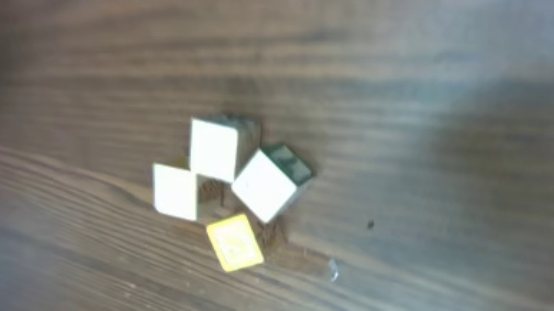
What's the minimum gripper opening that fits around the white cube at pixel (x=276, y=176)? 0.040 metres
